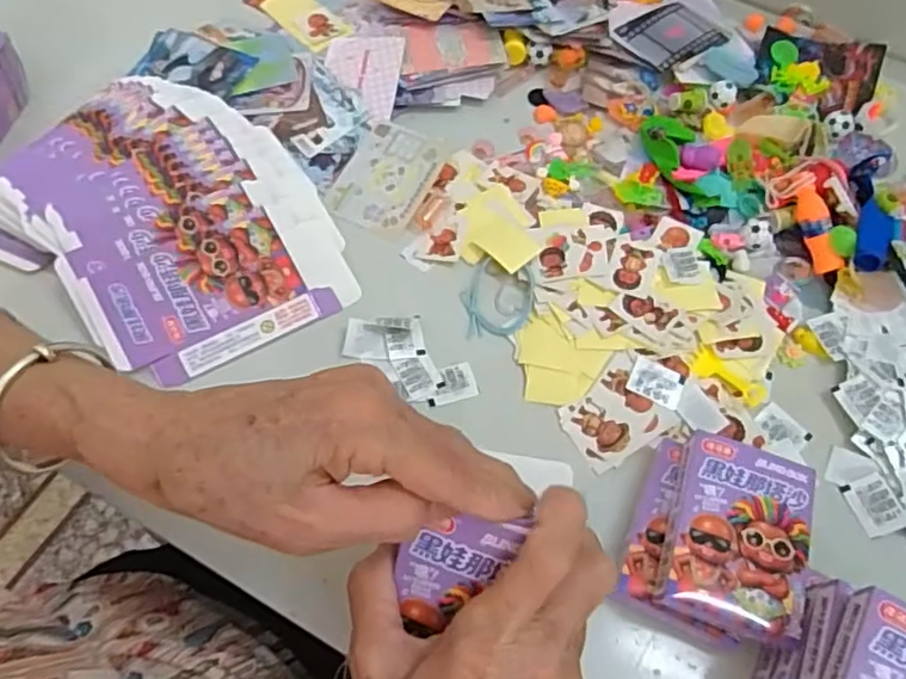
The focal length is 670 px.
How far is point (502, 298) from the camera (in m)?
0.440
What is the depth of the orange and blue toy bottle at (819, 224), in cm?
46.5
